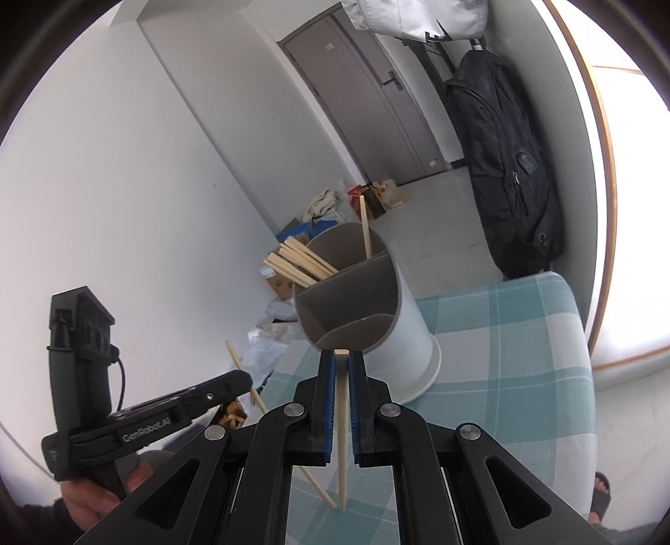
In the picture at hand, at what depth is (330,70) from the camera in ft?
5.918

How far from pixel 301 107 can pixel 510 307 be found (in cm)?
245.0

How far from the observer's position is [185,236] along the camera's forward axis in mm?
1010

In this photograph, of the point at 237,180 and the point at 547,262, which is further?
the point at 237,180

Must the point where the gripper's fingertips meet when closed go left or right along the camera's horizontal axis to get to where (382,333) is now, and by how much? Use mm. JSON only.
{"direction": "right", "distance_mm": 34}

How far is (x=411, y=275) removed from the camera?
1188 millimetres

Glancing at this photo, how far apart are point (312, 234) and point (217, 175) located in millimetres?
632

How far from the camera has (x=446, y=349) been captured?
0.950 ft

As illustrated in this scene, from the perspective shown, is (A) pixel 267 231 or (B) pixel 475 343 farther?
(A) pixel 267 231

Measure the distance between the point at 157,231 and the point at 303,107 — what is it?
186.2 cm

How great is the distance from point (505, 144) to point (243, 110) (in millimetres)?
1757

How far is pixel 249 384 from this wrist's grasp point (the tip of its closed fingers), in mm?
100

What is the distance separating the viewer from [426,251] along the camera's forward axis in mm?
1283

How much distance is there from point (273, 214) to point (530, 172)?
57.22 inches

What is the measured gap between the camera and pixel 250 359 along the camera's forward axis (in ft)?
3.348

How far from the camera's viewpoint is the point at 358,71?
1754 millimetres

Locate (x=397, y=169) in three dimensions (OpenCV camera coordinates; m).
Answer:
(0.559, -1.214, 2.371)

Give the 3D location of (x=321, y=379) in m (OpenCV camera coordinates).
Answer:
(-0.008, 0.033, 0.091)

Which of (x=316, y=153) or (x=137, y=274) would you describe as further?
(x=316, y=153)

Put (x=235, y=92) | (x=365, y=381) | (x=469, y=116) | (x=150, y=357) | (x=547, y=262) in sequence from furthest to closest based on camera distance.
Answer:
(x=235, y=92) > (x=150, y=357) > (x=547, y=262) > (x=469, y=116) > (x=365, y=381)

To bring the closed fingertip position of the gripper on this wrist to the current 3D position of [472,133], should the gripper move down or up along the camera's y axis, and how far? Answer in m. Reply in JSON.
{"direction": "up", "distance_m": 0.288}

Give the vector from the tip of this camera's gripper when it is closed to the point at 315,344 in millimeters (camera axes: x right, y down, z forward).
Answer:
(-26, 15, 109)

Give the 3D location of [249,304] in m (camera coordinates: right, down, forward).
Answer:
(-0.474, 0.076, 1.261)

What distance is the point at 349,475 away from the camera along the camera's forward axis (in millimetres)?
218

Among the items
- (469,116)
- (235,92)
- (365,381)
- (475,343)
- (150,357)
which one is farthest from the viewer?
(235,92)

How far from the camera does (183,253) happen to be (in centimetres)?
99.9

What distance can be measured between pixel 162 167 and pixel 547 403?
1463 mm
